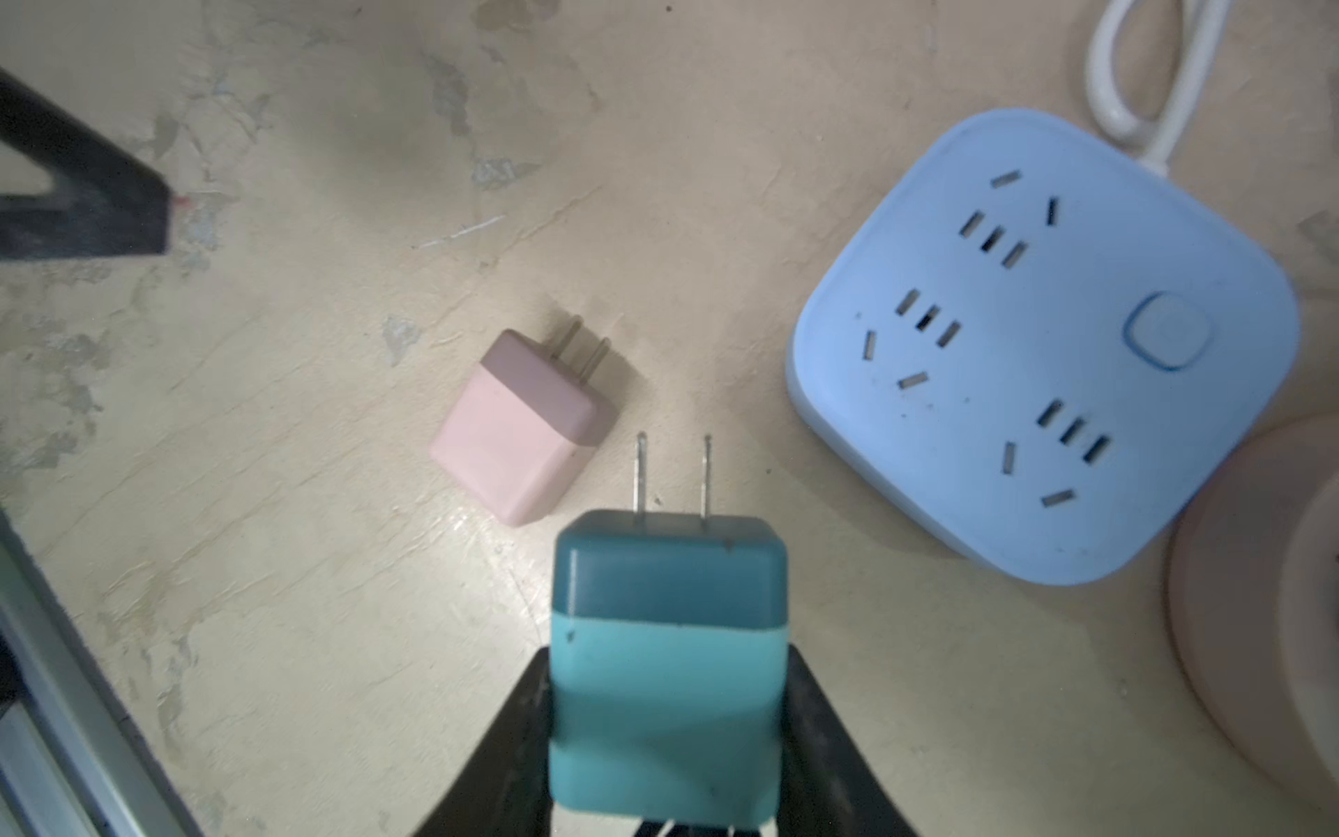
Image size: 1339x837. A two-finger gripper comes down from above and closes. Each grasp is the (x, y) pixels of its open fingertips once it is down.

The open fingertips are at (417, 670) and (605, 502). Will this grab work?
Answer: No

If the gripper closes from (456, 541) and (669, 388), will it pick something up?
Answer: Yes

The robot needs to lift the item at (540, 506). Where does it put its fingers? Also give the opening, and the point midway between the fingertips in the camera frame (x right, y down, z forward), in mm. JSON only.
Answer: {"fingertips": [[483, 511], [577, 343]], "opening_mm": 63, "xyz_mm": [-45, 5, 162]}

